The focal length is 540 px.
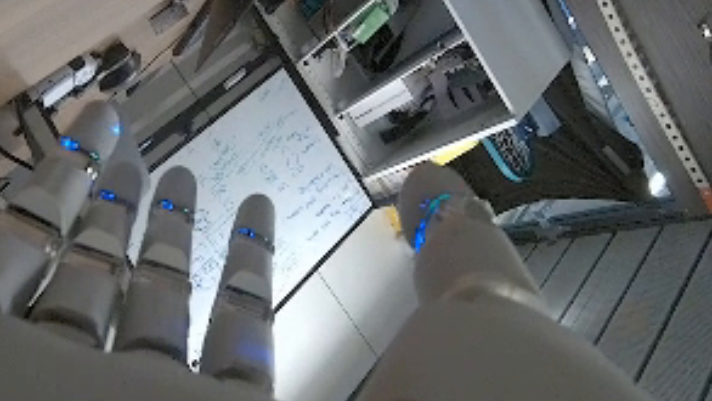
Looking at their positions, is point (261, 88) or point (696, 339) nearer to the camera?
point (696, 339)

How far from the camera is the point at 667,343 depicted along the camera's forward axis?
74.26 inches

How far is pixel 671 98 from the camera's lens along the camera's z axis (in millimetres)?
2013

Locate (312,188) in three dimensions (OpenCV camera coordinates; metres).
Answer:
(-0.202, -0.046, 2.316)

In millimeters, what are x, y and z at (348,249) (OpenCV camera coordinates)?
(-53, 223, 2663)

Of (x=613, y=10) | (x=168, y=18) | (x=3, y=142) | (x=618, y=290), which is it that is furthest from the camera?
(x=618, y=290)

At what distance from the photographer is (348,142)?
8.094 ft

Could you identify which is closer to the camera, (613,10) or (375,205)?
(613,10)

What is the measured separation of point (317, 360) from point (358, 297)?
35.2 cm

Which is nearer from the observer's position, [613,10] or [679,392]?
[679,392]

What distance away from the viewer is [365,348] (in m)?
2.665

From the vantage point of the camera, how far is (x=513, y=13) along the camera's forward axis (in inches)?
79.69

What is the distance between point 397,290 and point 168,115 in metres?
1.407

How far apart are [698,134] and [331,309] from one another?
5.003ft

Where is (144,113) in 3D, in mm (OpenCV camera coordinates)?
(-830, -317, 2002)

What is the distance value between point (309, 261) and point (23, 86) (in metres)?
1.795

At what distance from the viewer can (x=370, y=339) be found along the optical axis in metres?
2.684

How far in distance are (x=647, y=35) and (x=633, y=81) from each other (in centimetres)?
15.2

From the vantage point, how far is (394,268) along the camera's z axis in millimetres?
2802

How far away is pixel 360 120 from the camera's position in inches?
97.99

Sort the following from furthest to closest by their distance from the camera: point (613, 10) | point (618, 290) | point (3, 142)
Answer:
point (618, 290) > point (613, 10) > point (3, 142)

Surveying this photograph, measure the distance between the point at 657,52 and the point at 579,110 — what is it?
36.7cm

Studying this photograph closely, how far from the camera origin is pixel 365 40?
2145mm
